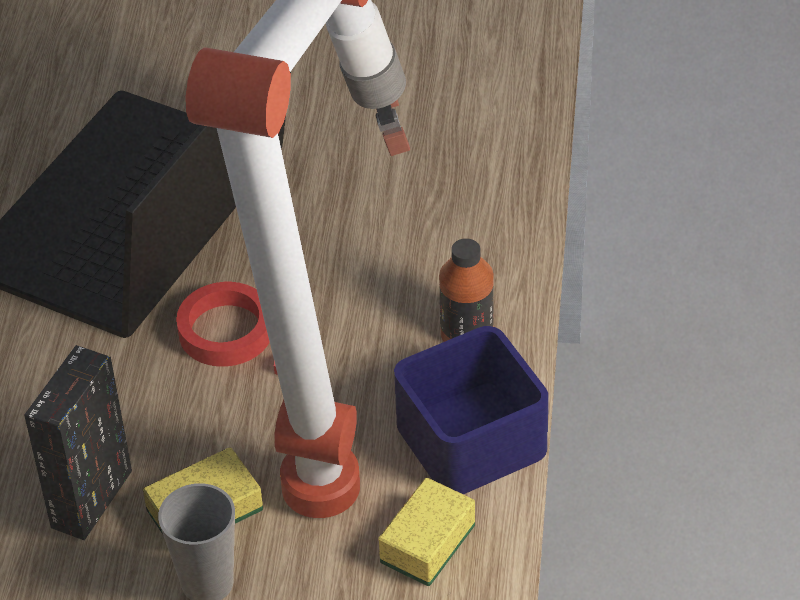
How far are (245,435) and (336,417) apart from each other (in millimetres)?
183

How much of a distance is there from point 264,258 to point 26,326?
60.9 cm

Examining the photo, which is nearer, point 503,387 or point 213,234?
point 503,387

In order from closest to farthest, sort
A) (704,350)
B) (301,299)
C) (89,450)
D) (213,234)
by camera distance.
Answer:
1. (301,299)
2. (89,450)
3. (213,234)
4. (704,350)

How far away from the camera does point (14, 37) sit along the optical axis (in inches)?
109.62

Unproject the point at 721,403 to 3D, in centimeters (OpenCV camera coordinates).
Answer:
(50.9, 16.4, 355.1)

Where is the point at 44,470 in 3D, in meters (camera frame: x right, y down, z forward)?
(-0.346, 0.166, 2.184)

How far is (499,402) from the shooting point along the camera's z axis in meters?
2.351

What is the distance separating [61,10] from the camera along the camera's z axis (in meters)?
2.818

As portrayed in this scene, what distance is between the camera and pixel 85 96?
2705 millimetres

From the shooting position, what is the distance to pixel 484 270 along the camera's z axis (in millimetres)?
2344

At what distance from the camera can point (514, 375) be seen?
7.556 ft

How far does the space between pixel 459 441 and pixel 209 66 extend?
606 mm

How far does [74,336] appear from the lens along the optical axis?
2437 mm

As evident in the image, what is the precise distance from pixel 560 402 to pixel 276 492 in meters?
1.336

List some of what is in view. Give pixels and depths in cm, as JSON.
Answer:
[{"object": "bin", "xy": [471, 409], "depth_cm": 234.6}, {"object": "cup", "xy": [200, 539], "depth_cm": 219.8}]

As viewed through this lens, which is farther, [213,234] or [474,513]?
[213,234]

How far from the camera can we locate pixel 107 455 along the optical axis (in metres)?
2.237
